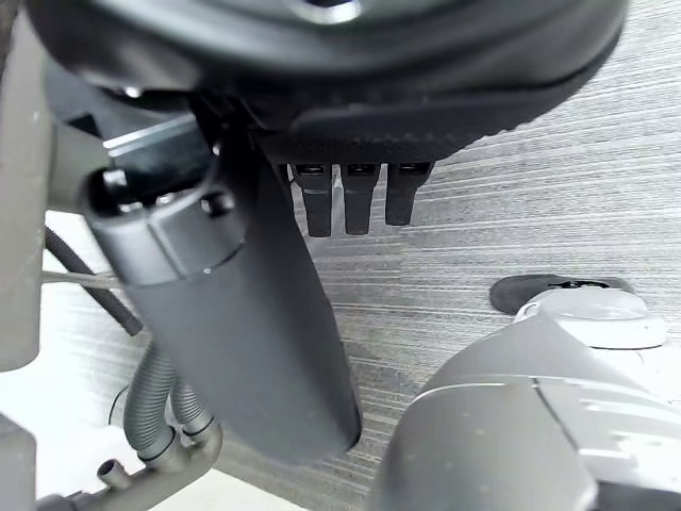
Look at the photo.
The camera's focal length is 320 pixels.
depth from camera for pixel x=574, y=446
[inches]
About 3.3 inches
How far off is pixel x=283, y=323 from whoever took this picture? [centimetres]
About 6.3 centimetres
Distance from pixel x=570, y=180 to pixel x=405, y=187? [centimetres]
About 54.6 centimetres
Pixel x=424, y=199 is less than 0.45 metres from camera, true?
Nope
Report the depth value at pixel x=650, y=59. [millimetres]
About 488 millimetres
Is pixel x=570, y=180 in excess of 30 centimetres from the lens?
Yep
